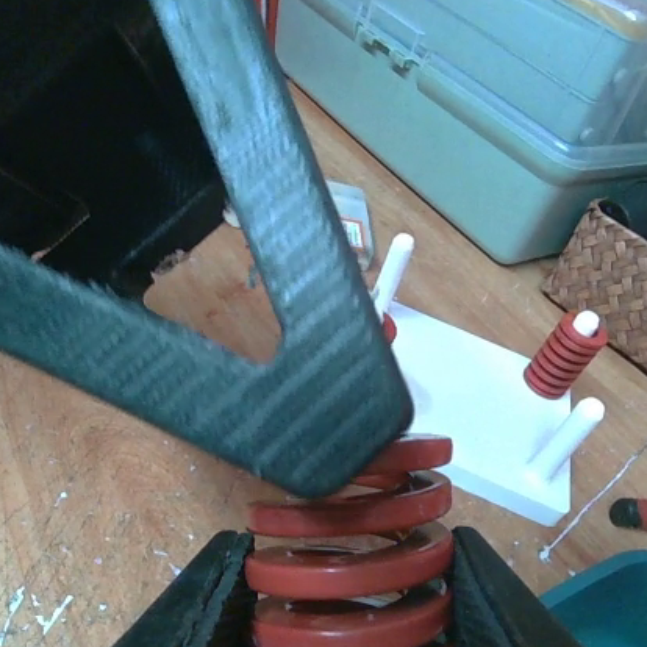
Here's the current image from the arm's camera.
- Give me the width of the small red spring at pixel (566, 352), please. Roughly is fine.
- Around 1 in.
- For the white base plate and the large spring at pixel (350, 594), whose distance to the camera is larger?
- The white base plate.
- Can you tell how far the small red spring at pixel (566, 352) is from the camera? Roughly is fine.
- Around 14 in.
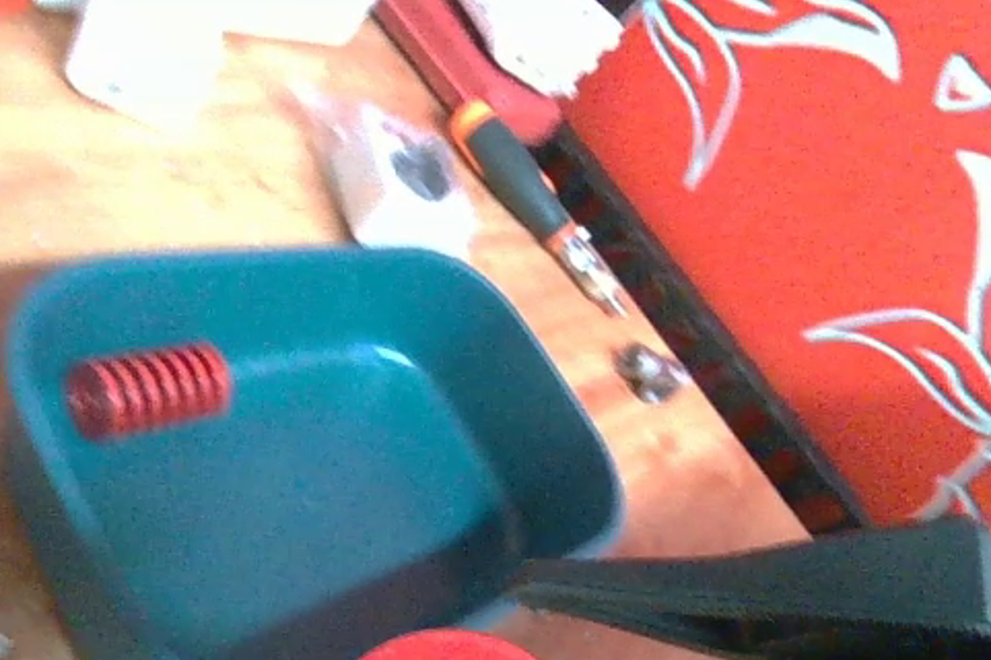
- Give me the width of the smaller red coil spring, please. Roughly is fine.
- Around 1 in.
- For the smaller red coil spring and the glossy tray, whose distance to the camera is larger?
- The glossy tray.
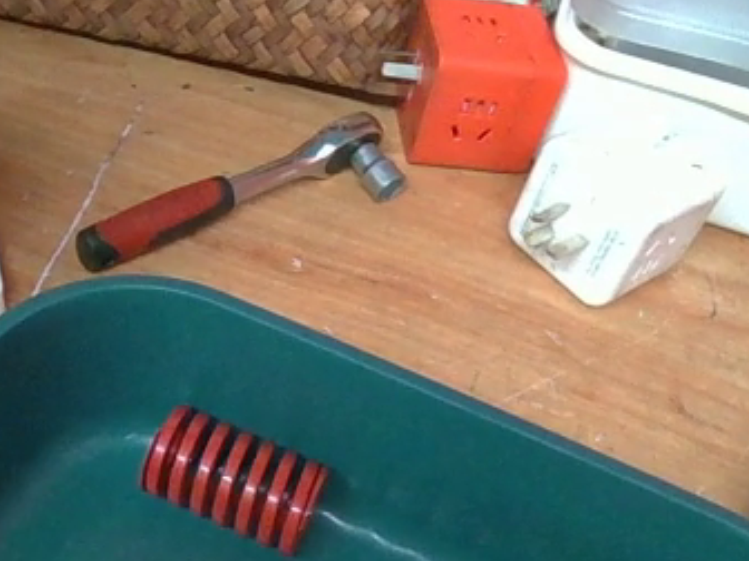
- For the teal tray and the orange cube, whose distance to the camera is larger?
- The orange cube.
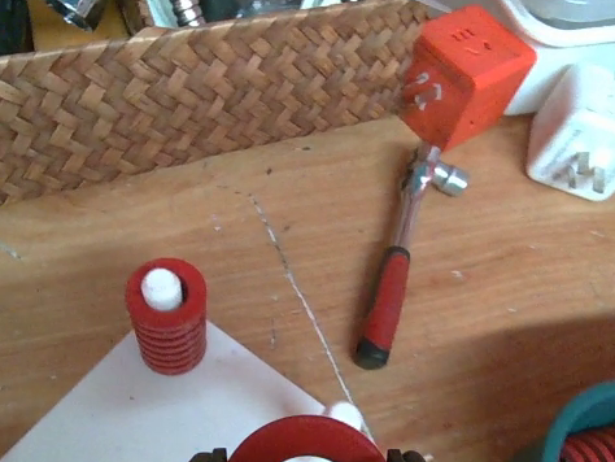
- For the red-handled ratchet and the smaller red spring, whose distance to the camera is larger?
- The red-handled ratchet.
